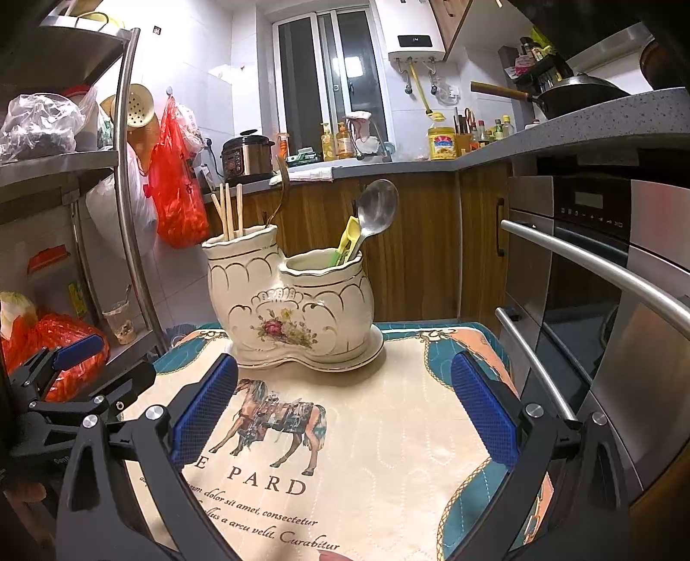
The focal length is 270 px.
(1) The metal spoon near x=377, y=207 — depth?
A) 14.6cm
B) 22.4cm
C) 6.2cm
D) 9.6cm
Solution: B)
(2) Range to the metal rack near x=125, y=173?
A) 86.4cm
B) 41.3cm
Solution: B)
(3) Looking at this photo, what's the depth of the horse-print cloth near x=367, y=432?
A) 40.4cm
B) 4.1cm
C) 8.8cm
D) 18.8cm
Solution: D)
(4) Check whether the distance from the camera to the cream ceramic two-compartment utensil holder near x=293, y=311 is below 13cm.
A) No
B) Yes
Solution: A)
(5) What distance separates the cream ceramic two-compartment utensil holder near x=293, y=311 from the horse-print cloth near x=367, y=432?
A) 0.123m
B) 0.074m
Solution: A)
